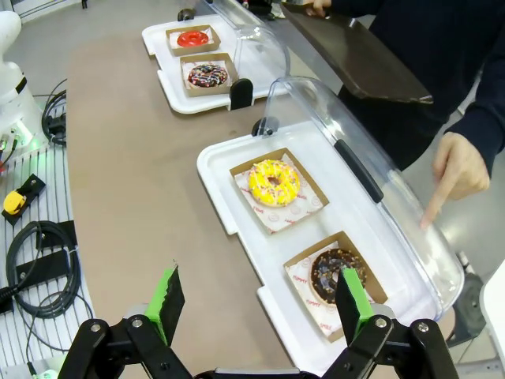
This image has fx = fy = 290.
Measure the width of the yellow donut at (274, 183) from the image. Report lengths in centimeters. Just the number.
9.1
